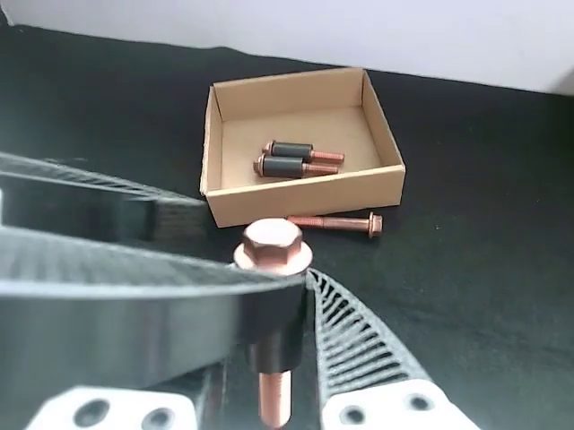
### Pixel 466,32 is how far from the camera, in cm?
41.3cm

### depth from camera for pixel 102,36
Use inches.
22.1in

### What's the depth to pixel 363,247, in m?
0.317m

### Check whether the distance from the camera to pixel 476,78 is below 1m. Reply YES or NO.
YES

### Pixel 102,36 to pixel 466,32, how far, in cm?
46.0cm

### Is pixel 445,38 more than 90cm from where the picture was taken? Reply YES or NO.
NO

